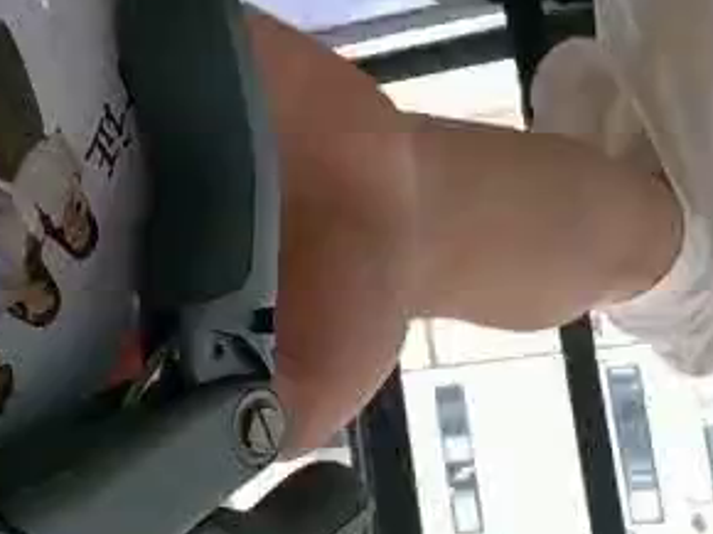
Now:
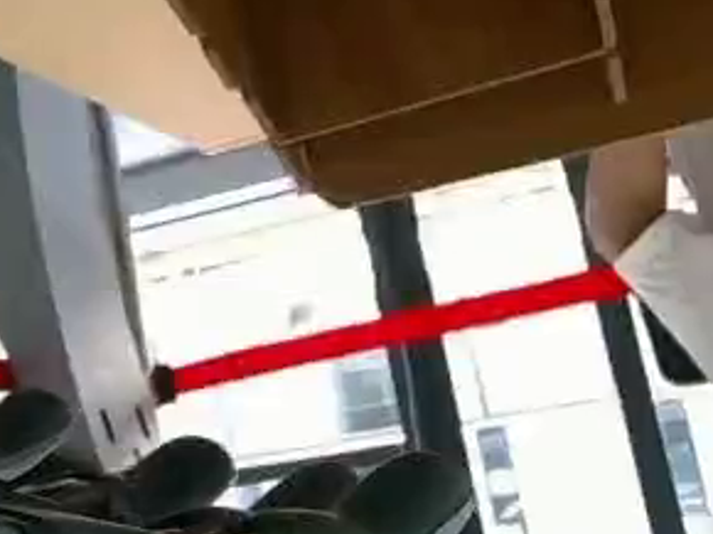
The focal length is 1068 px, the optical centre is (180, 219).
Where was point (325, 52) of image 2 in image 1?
out of view
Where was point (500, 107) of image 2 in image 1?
out of view
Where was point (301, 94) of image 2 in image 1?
out of view
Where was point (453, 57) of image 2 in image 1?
out of view
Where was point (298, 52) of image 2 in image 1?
out of view
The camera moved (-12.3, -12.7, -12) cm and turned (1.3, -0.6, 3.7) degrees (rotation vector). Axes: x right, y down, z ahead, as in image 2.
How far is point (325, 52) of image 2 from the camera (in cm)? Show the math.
Same point in image 1: out of view, so can't triangulate
Depth by eye: about 32.8 cm
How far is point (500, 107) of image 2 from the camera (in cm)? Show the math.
Same point in image 1: out of view, so can't triangulate
Depth by eye: about 32.3 cm
